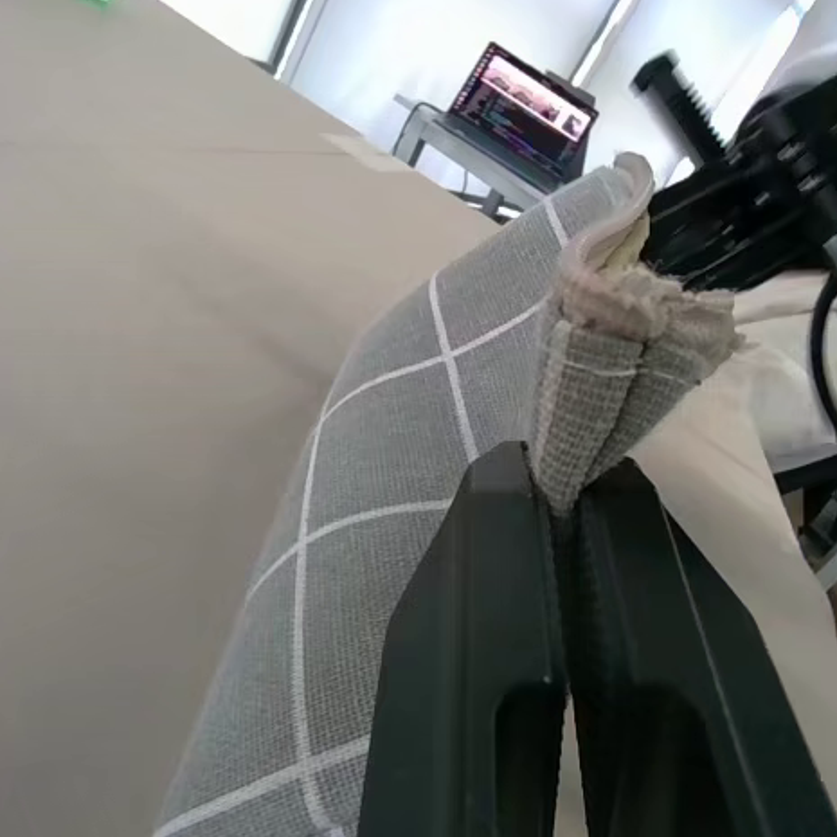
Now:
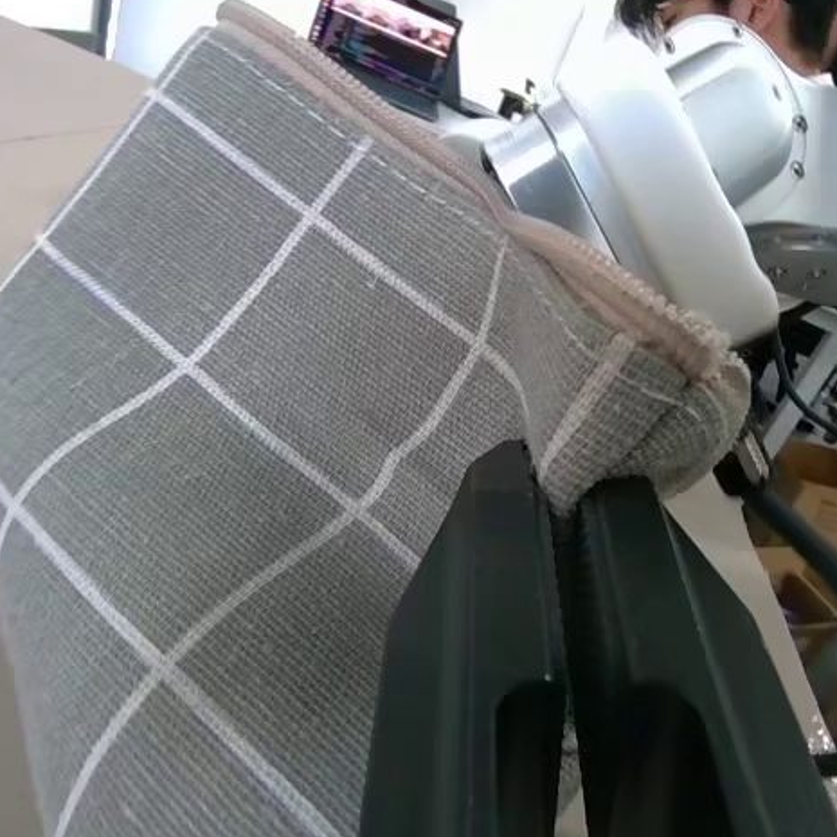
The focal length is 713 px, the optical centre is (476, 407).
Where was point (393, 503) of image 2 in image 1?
hidden
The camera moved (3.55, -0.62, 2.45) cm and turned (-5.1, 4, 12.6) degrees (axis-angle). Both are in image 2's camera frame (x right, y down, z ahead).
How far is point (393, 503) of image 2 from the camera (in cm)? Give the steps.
In image 1: hidden, so can't triangulate
Estimated depth ≈ 11.2 cm
